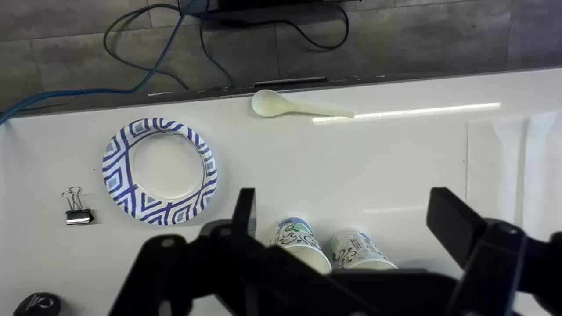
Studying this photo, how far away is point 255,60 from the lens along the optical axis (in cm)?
120.5

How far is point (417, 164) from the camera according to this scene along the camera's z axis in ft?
1.55

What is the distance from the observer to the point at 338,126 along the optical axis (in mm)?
456

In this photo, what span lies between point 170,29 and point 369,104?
3.248 ft

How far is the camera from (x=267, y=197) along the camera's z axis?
18.97 inches

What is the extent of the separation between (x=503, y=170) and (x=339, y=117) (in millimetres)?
261

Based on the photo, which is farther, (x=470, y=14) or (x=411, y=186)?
(x=470, y=14)

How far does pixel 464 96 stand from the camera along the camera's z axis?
0.45 metres

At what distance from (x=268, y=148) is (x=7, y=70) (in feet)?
4.20

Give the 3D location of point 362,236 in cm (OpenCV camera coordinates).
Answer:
(11.6, 11.1, 47.0)

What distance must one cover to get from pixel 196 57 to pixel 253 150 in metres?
0.87

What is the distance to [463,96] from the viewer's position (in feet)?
1.48

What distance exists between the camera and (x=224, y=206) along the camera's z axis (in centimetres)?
48.3

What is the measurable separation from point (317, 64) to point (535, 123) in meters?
0.85

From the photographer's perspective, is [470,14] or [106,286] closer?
[106,286]

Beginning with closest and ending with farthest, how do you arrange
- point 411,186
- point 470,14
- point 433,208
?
point 433,208
point 411,186
point 470,14

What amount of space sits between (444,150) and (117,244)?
511 millimetres

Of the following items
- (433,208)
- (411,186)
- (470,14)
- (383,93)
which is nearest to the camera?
(433,208)

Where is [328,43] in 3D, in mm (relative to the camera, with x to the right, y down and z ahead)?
(166, -436, 1195)

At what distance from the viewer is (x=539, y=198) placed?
49.3 centimetres

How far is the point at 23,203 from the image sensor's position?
0.47 m

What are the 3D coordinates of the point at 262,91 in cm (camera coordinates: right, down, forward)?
(-2.8, -9.5, 44.0)

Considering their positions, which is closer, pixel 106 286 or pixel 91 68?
pixel 106 286
